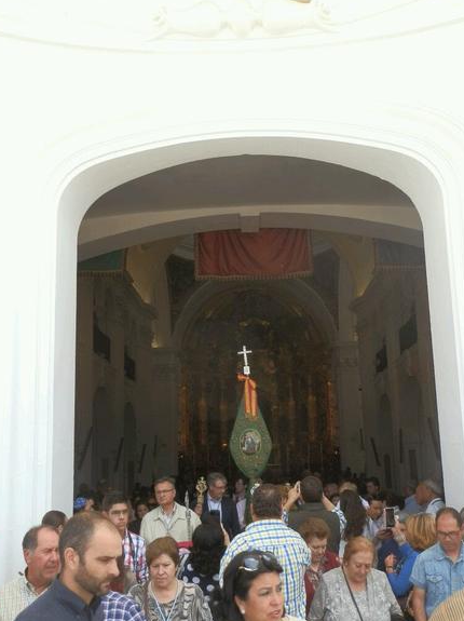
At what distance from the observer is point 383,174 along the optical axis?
7.69 metres

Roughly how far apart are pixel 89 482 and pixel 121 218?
6820 millimetres

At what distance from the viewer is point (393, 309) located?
17.0 m

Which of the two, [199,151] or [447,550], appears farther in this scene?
[199,151]

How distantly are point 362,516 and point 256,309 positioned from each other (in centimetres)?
1957

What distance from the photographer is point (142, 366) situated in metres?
21.3

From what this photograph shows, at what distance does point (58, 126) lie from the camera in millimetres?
7073

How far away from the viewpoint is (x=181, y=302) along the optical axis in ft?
76.9

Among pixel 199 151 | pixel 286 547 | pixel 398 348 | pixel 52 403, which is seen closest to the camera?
pixel 286 547

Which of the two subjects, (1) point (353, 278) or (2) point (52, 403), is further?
(1) point (353, 278)

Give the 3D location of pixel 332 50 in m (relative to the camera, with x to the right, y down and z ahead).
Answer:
(0.97, -2.51, 7.29)

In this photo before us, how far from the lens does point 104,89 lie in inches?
283

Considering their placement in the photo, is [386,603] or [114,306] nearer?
[386,603]

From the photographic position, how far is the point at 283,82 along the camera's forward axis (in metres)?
7.29

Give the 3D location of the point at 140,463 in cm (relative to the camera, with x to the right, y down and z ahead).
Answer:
(-241, 406, 1989)

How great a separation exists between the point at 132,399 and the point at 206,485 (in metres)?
11.4

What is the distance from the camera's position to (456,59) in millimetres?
7082

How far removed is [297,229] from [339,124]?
4478 mm

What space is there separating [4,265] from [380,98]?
3.78m

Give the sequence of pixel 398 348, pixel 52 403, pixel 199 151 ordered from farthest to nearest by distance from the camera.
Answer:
pixel 398 348 > pixel 199 151 > pixel 52 403

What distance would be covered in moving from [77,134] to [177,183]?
283 centimetres

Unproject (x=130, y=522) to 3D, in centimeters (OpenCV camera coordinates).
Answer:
(-106, 219, 778)

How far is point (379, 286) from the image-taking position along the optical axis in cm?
1758
